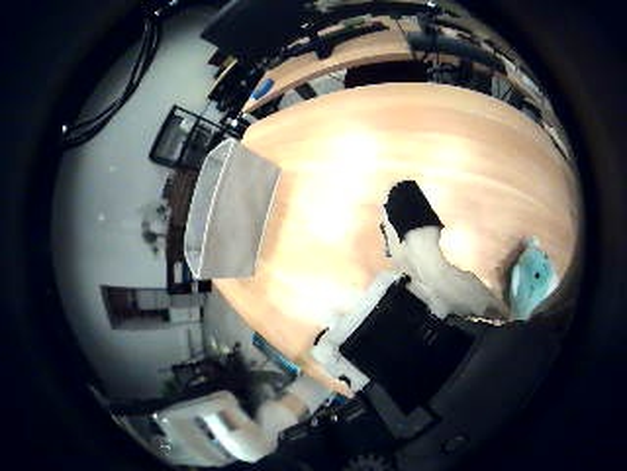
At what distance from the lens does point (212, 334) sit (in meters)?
2.180

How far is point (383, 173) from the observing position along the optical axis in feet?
0.809

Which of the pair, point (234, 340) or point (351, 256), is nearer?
point (351, 256)

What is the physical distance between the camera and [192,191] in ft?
5.578

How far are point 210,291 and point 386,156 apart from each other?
10.291 feet

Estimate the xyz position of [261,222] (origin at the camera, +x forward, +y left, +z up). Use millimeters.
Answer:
(387, 138, 24)

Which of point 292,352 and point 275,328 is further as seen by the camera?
point 275,328

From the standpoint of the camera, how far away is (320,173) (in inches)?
12.76

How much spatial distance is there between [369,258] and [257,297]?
13.00 inches

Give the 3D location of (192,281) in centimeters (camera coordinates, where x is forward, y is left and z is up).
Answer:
(198.4, 201.3, -84.3)

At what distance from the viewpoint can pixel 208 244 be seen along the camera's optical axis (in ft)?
0.919

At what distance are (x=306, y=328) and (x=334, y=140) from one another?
1.431 ft

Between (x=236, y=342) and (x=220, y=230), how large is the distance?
225.8 cm

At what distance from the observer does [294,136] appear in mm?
393

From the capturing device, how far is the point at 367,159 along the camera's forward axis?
0.870ft

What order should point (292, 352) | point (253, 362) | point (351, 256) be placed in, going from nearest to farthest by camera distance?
point (351, 256) < point (292, 352) < point (253, 362)

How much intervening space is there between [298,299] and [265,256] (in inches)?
5.89

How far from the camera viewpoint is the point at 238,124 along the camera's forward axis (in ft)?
6.095

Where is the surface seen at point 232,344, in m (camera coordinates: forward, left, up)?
(1.761, 1.254, -1.759)

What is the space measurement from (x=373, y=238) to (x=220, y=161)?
0.529 meters

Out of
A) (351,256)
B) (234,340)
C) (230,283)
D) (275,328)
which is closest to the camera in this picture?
(351,256)

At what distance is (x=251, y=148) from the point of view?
53.1 centimetres

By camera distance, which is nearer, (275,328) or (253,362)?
(275,328)
